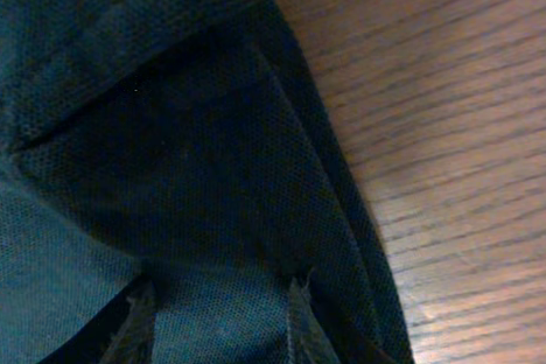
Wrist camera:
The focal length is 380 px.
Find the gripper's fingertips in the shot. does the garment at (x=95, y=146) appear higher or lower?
higher

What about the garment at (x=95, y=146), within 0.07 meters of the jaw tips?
yes

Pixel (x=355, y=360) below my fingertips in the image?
yes

